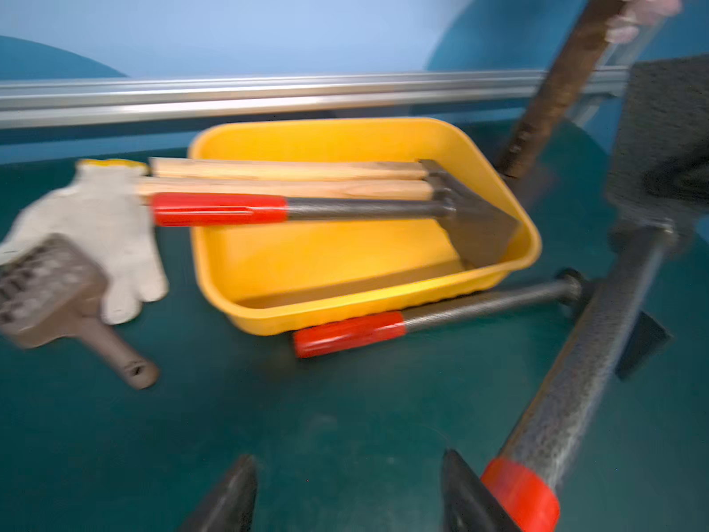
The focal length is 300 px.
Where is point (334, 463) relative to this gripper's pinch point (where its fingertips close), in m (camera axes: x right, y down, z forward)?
(-0.014, 0.099, 0.149)

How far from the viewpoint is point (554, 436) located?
0.357ft

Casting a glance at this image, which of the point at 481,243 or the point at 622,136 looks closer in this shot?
the point at 622,136

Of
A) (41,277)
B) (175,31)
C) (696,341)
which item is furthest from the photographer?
(696,341)

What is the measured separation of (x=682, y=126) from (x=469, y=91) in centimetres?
33.7

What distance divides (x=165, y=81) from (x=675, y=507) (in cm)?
65.7

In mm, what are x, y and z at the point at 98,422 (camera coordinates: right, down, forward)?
(-210, 119, 227)

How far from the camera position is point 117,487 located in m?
0.207

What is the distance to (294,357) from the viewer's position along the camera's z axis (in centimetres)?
28.3

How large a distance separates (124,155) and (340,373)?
0.390 meters

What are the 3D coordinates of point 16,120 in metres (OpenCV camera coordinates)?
(-0.341, -0.137, 0.301)

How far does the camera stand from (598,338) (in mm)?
143

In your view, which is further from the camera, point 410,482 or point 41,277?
point 41,277

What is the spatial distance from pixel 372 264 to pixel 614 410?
11.56 inches

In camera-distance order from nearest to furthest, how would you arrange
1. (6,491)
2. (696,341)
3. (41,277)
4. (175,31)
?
(6,491), (41,277), (175,31), (696,341)

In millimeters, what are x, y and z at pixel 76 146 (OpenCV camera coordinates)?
(-347, -139, 372)

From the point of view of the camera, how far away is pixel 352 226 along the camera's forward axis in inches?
15.20

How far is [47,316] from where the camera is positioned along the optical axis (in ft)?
0.798

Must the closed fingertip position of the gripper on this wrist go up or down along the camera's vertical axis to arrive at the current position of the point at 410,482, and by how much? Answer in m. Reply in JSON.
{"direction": "down", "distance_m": 0.114}

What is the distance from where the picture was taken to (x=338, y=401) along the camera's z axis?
0.878ft

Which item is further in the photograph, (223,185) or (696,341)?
(696,341)

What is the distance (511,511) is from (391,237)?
0.313 meters

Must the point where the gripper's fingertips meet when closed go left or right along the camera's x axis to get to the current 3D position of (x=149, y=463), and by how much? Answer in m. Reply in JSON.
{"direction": "left", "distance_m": 0.159}

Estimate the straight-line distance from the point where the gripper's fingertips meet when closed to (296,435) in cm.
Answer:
18.1

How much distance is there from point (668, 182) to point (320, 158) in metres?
0.333

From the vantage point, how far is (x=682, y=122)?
20.0 centimetres

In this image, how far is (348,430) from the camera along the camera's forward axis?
256 mm
